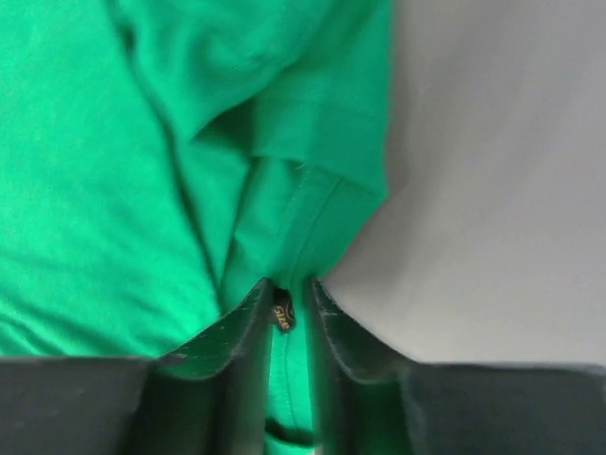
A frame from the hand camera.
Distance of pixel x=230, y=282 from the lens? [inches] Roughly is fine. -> 6 in.
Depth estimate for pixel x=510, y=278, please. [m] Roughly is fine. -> 0.14 m.
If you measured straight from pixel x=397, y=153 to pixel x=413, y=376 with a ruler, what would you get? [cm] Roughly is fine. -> 10 cm.
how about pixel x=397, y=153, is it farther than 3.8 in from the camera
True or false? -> True.
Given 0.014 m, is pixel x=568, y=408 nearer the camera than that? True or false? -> False.
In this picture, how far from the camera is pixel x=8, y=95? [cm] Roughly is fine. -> 13 cm.
